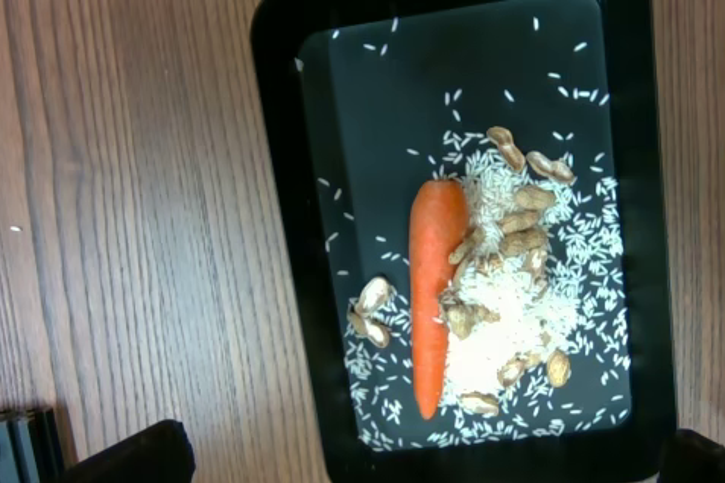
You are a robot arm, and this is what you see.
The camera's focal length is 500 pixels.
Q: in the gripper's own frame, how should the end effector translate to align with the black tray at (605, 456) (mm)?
107 right, 155 down
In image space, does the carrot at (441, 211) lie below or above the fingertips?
above
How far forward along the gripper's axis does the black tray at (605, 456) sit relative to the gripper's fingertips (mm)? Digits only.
147
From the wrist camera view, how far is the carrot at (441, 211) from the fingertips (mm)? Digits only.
173
